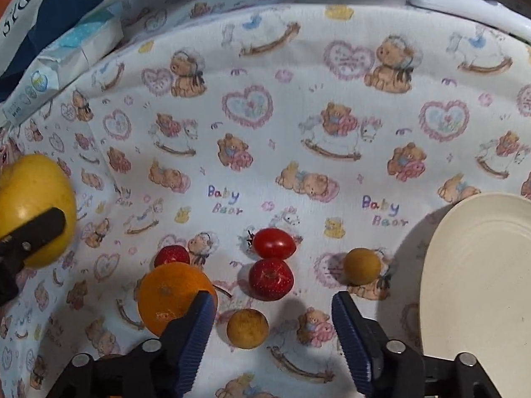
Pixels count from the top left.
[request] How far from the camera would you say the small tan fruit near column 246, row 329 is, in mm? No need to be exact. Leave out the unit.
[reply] 133
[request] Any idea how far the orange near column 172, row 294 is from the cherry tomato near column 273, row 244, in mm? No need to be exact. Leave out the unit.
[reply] 71
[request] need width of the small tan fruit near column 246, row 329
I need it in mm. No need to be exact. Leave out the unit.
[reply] 24
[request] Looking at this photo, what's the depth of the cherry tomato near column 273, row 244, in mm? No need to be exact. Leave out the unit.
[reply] 166
